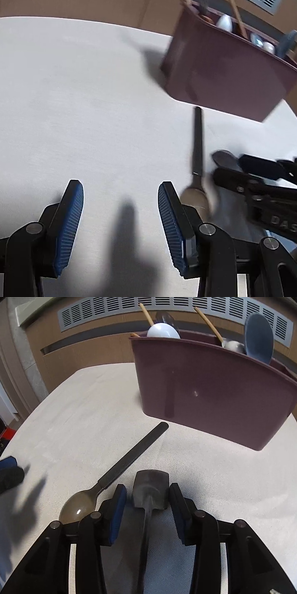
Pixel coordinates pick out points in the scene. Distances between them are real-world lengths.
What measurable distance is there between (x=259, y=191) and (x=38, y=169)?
0.165 metres

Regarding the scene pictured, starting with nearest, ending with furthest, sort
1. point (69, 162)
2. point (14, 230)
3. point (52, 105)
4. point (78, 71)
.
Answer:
1. point (14, 230)
2. point (69, 162)
3. point (52, 105)
4. point (78, 71)

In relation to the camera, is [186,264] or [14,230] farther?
[14,230]

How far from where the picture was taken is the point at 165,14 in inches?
13.94

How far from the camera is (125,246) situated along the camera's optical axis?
14.1 cm

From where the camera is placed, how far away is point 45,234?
2.83 inches

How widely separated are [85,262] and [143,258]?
4.0 cm

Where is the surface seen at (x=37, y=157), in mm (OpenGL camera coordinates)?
(-85, -8, -155)

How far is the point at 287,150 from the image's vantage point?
0.973ft

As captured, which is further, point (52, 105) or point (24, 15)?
point (24, 15)

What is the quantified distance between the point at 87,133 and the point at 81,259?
4.21 inches

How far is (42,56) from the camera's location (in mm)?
233

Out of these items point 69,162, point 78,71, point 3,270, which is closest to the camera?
point 3,270

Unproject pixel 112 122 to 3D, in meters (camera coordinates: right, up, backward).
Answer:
(-0.034, 0.024, -0.206)

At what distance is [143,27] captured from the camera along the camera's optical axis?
36.7cm

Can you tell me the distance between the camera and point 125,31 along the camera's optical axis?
0.344m

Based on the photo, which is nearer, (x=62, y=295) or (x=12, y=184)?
(x=62, y=295)

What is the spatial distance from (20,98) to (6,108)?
0.062ft

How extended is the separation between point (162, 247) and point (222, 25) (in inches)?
8.37

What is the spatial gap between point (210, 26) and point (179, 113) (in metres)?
0.104

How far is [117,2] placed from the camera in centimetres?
31.7

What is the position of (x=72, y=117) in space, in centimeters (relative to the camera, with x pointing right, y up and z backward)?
(-6.9, 2.8, -19.3)

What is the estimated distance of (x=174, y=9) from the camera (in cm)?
34.8
